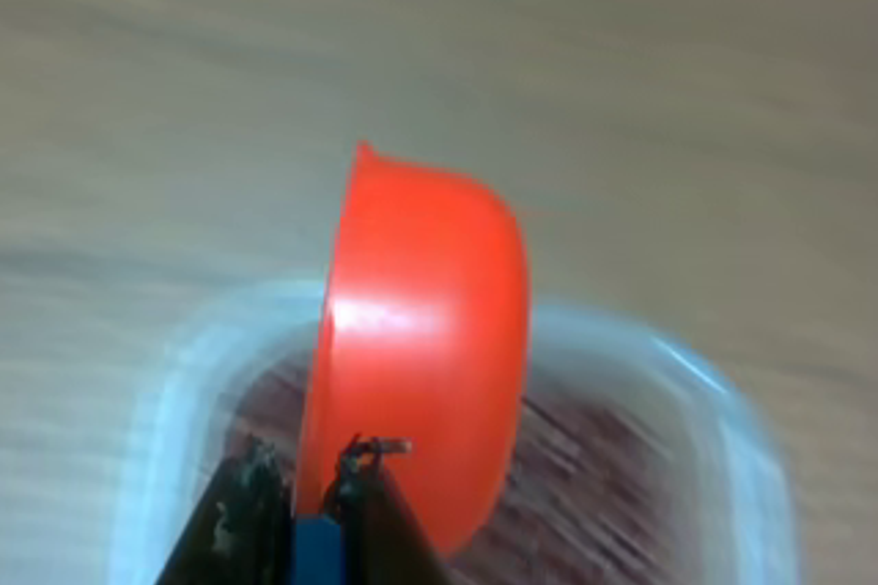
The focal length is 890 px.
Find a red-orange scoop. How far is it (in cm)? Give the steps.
Pixel: (423, 344)
Endpoints: (318, 332), (524, 370)
Size in the image = sqrt((524 - 318)^2 + (370 - 332)^2) = 209 px
Real size: about 2.9 cm
Distance = focal length * real size / size in the image = 890 * 2.9 / 209 = 12.3 cm
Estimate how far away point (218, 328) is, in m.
0.306
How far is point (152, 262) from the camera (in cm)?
31.3
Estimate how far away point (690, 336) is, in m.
0.315
